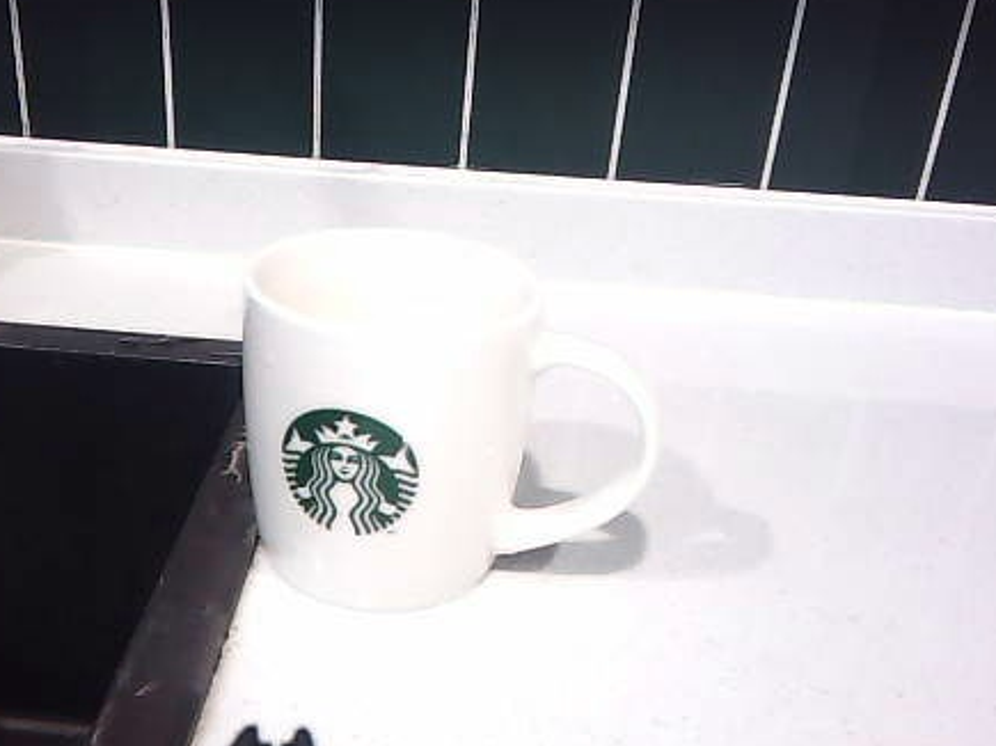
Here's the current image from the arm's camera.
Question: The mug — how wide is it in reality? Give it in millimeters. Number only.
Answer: 116

